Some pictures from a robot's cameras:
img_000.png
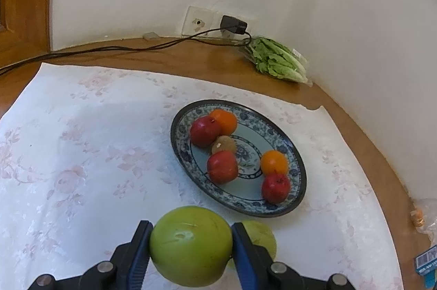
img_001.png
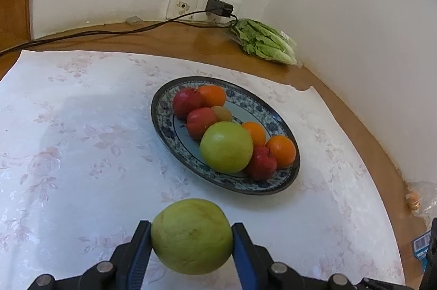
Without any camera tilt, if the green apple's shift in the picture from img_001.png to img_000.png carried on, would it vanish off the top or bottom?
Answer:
bottom
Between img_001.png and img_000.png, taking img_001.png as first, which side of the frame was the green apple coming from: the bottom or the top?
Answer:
the top
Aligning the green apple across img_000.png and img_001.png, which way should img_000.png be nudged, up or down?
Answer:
up
